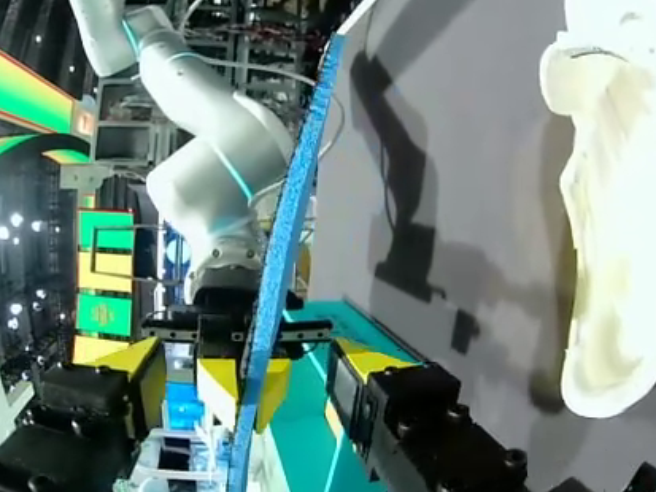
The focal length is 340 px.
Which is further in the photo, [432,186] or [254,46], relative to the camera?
[254,46]

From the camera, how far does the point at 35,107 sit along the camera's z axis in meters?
3.221

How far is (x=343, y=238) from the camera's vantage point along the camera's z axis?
0.722 metres

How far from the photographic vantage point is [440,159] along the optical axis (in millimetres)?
411

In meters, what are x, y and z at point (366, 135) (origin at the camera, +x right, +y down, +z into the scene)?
(0.078, -0.208, 0.618)

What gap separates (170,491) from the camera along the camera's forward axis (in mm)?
4151

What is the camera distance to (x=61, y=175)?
4.581m

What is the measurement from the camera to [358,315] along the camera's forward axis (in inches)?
23.79

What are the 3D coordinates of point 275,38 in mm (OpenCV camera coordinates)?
(-333, -1543, 2150)

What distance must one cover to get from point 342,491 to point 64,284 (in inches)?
272.83

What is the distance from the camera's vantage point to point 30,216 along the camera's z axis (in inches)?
155.22

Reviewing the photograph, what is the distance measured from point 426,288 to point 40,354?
22.511 ft

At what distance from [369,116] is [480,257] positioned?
1.233 feet

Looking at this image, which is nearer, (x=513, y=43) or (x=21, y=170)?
(x=513, y=43)

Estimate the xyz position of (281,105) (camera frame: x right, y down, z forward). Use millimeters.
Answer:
(-304, -1000, 2237)

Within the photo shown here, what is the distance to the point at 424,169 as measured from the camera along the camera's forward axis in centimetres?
44.5

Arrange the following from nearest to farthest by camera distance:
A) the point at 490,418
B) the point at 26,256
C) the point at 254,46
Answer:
the point at 490,418
the point at 254,46
the point at 26,256

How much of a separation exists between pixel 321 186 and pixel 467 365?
628 mm

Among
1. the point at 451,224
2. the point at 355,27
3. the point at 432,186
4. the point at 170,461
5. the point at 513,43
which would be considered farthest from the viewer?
the point at 170,461

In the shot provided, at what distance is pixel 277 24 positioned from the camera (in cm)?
226.8

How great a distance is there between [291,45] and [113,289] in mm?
5484

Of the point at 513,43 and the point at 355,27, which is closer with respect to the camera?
the point at 513,43

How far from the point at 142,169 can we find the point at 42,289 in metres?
4.712
